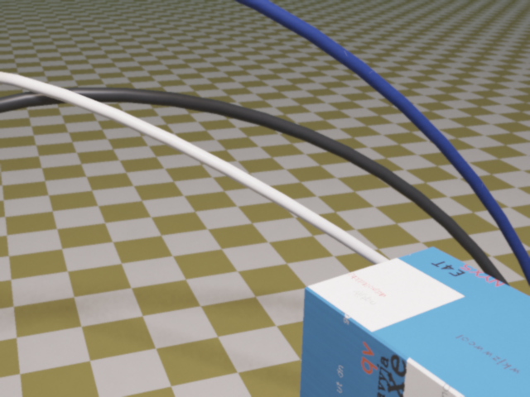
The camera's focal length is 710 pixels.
distance camera to the spot at pixel (489, 270): 45.1 centimeters
the spot at pixel (371, 2) z distance from camera: 267.6 centimeters
the spot at pixel (138, 282) camera distance: 65.0 centimeters
Euclidean distance the spot at pixel (362, 319) to the spot at pixel (207, 33): 178.6 centimeters
the spot at pixel (362, 319) vs the spot at pixel (527, 235) nearer: the spot at pixel (362, 319)
